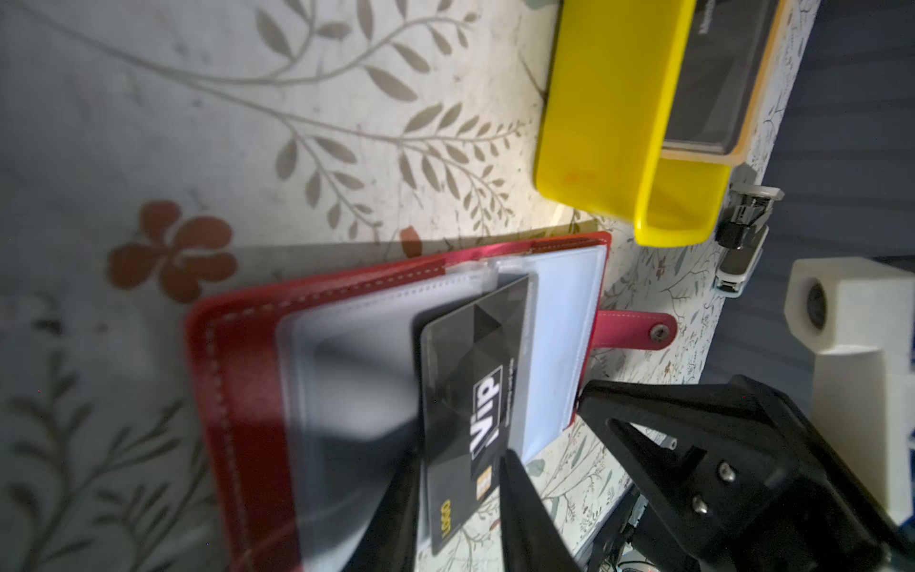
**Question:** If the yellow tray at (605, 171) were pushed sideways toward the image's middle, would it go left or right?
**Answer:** left

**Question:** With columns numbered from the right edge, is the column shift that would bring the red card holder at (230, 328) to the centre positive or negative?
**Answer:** negative

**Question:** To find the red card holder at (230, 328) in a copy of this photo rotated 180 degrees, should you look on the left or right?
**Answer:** right

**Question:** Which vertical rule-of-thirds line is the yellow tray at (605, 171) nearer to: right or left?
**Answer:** right

